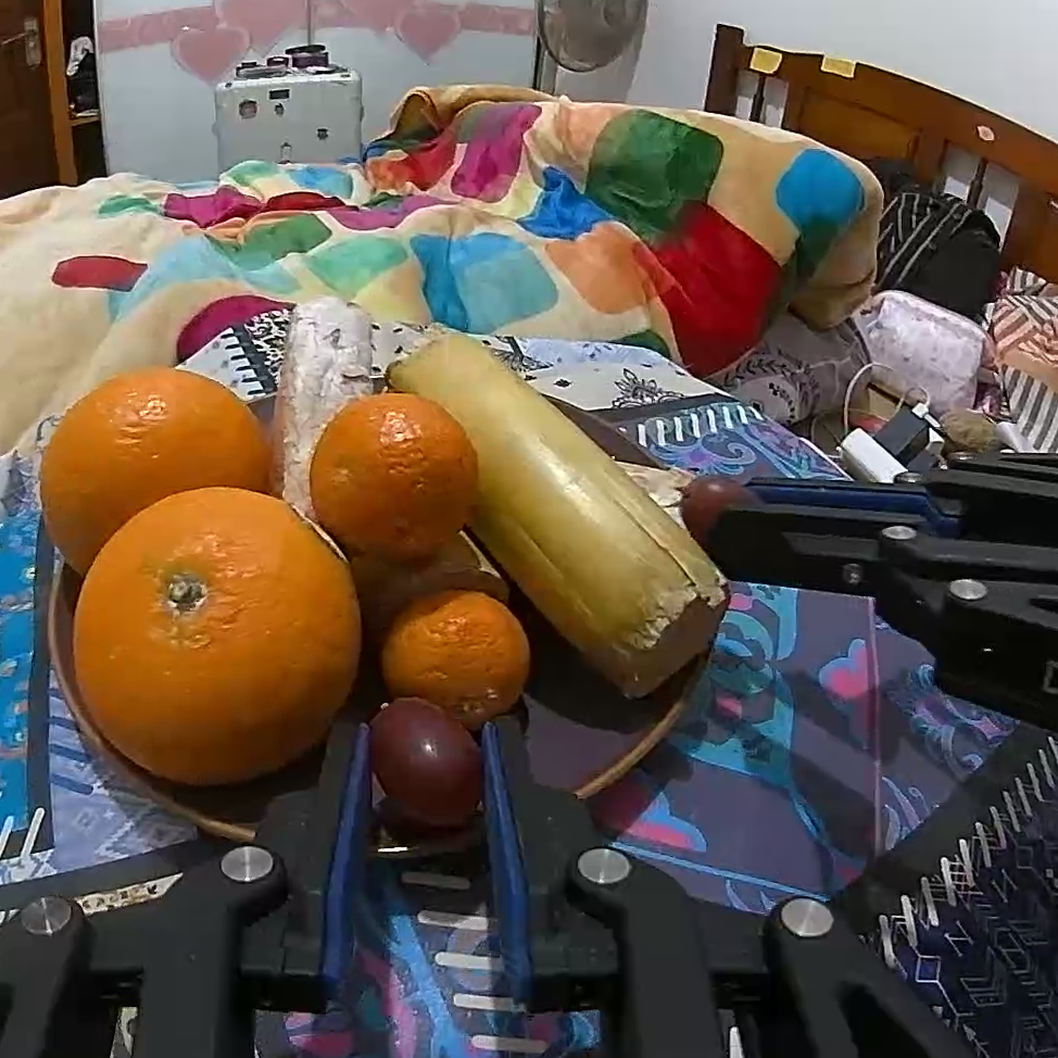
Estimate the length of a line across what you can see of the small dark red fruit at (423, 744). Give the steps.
True size ≈ 2.5 cm
Endpoints: (418, 698), (434, 830)
Apparent size = √((434 − 418)² + (830 − 698)²) = 133 px
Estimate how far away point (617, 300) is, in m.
0.501
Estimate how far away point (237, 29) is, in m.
1.333
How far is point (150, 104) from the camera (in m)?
1.385
